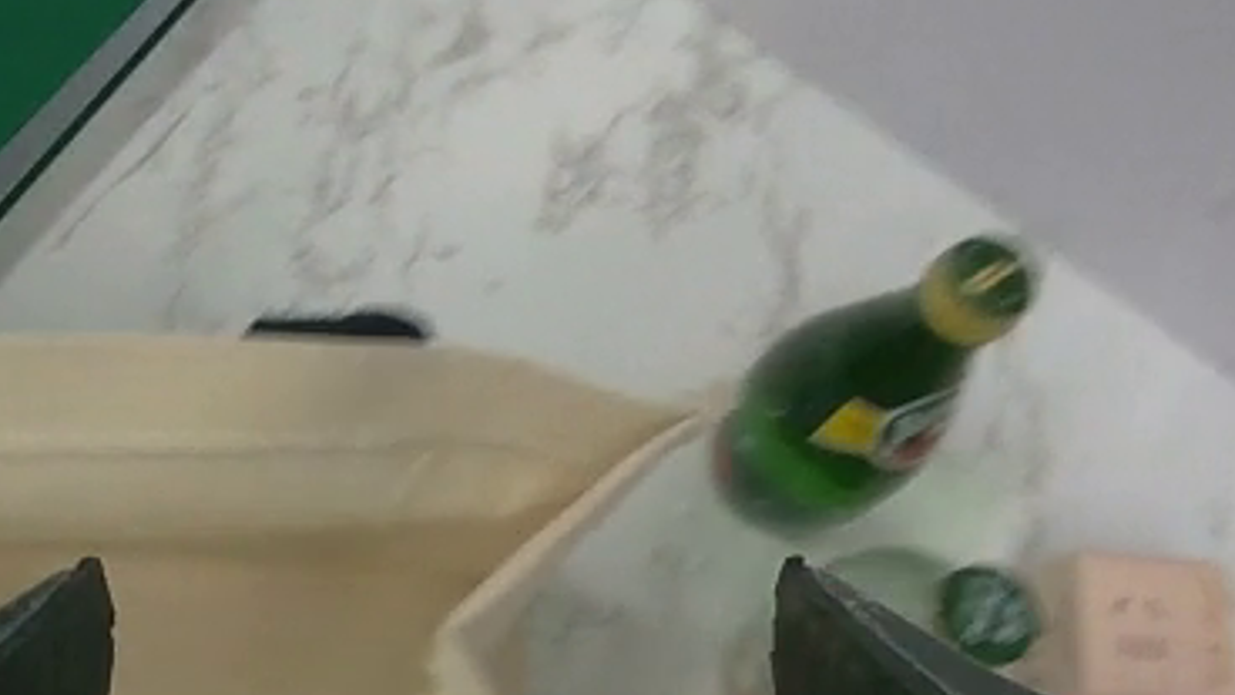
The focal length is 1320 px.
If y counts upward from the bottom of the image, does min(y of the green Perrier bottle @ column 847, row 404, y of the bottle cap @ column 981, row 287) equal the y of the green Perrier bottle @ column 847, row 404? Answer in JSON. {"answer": "yes"}
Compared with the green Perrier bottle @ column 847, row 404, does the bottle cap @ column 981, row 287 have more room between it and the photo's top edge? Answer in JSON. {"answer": "no"}
